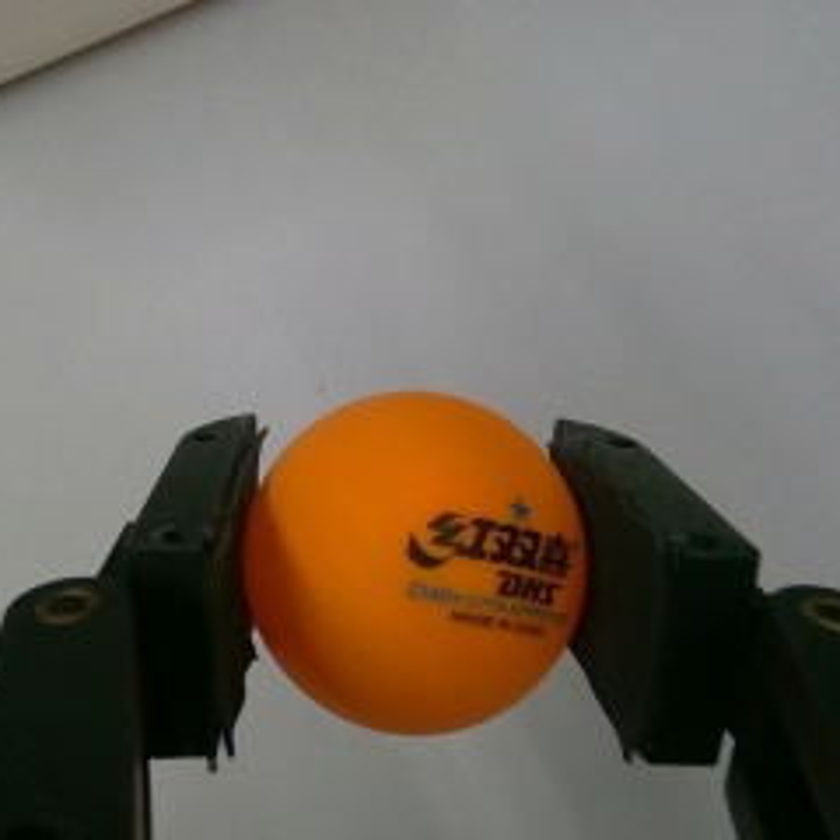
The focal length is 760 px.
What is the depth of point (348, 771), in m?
0.17
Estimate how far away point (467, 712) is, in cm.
6.7
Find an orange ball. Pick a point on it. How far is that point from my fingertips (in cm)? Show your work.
Where the fingertips would meet: pixel (388, 464), depth: about 11.2 cm
Orange ball: pixel (414, 561), depth: about 6.3 cm
Ahead = object depth - fingertip depth = 6.3 - 11.2 = -4.9 cm
Right of the fingertips: about -0.2 cm
Down from the fingertips: about 0.5 cm
Total distance = sqrt(ahead^2 + right^2 + down^2) = sqrt((-4.9)^2 + (-0.2)^2 + 0.5^2) = 4.9 cm
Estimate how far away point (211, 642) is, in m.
0.06
